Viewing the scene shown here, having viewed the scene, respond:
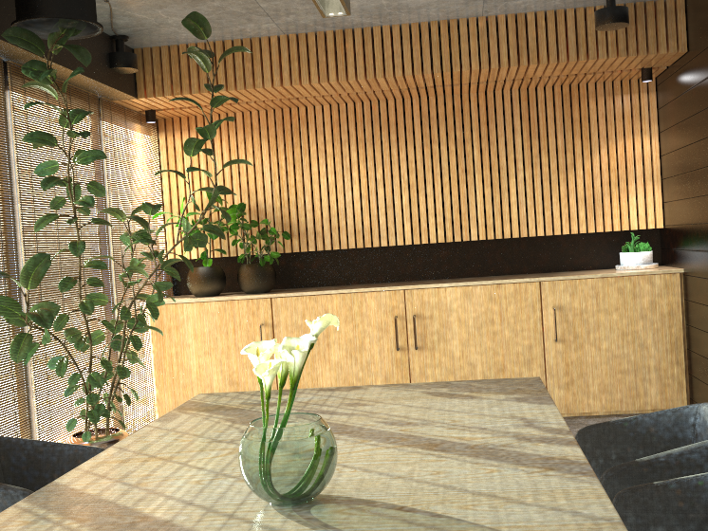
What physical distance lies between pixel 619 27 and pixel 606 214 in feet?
6.83

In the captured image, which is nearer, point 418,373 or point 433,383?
point 433,383

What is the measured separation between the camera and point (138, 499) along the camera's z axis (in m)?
2.64

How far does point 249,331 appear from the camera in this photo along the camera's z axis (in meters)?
7.84

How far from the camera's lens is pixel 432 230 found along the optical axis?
8.20 metres

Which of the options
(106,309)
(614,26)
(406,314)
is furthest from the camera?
(406,314)

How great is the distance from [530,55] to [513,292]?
6.79 feet

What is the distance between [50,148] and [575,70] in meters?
4.37

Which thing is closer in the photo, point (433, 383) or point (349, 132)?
point (433, 383)

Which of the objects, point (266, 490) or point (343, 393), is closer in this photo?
point (266, 490)

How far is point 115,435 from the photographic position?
606 cm

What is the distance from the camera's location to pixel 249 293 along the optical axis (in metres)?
8.04

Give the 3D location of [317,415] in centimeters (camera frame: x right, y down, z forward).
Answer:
(-11, 45, 255)

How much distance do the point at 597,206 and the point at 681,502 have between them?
5671mm

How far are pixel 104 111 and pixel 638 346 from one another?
5.08 m

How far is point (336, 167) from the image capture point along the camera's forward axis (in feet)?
27.2

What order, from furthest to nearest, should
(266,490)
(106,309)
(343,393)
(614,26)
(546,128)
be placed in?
(546,128) → (106,309) → (614,26) → (343,393) → (266,490)

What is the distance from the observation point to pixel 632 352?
292 inches

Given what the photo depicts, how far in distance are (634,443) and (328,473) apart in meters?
1.66

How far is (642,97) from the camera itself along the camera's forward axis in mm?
7904

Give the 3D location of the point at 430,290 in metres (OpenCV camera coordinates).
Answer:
(0.69, 0.23, 7.61)

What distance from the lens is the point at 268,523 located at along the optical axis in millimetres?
2309

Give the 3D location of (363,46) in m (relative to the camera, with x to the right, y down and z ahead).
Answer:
(0.08, -1.85, 7.13)
